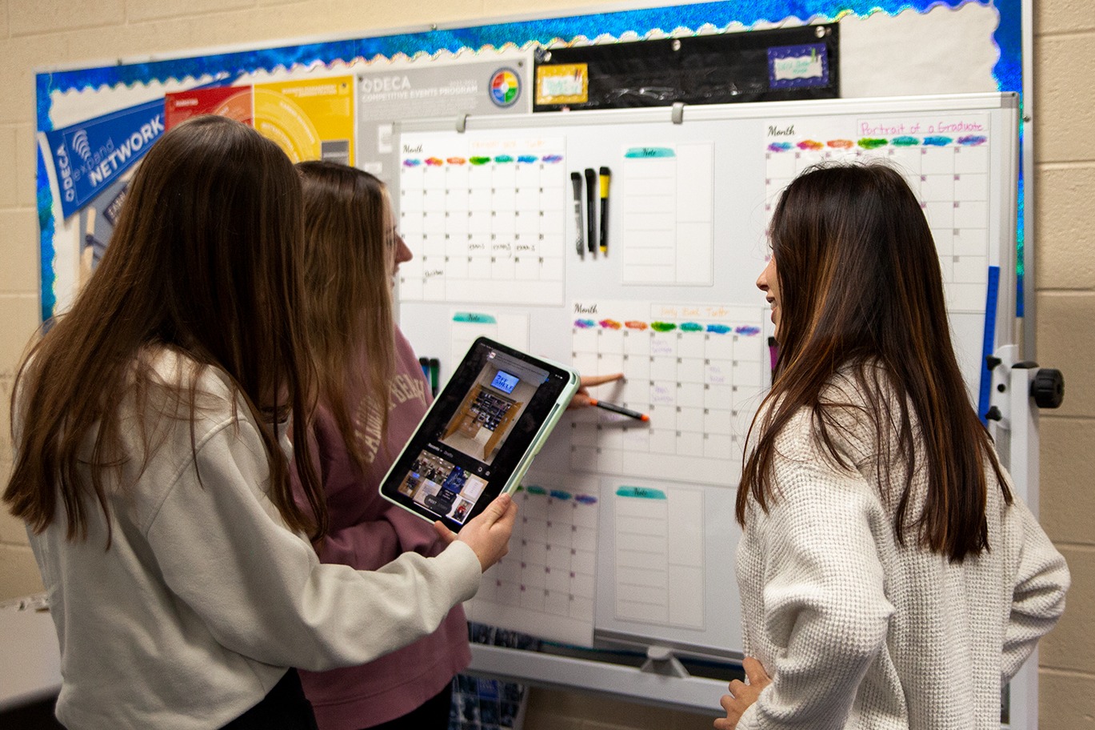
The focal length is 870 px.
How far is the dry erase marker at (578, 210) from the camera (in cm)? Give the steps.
Edge pixels: (576, 172), (582, 258)
Actual size parallel to the image plane ≈ 15.5 cm
Size in pixels = √((582 − 576)² + (258 − 172)²) = 86 px
Depth = focal length × actual size ÷ size in pixels = 870 × 15.5 ÷ 86 = 156.8 cm
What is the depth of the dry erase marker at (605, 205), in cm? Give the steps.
Edge pixels: (604, 166), (604, 255)
Actual size parallel to the image plane ≈ 15.8 cm
Size in pixels = 255 − 166 = 89 px
Depth = focal length × actual size ÷ size in pixels = 870 × 15.8 ÷ 89 = 154.4 cm
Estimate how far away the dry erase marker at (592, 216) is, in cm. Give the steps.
Edge pixels: (590, 168), (593, 254)
Actual size parallel to the image plane ≈ 15.4 cm
Size in pixels = √((593 − 590)² + (254 − 168)²) = 86 px
Depth = focal length × actual size ÷ size in pixels = 870 × 15.4 ÷ 86 = 155.8 cm
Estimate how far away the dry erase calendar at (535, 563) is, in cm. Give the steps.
Edge pixels: (531, 471), (531, 636)
Actual size parallel to the image plane ≈ 29.6 cm
Size in pixels = 636 − 471 = 165 px
Depth = focal length × actual size ÷ size in pixels = 870 × 29.6 ÷ 165 = 156.1 cm
